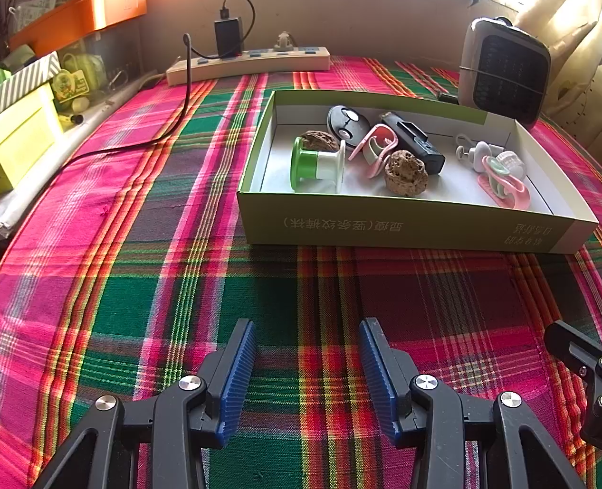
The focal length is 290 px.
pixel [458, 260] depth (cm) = 15.0
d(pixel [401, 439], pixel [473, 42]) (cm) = 36.5
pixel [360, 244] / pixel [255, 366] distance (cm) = 8.1
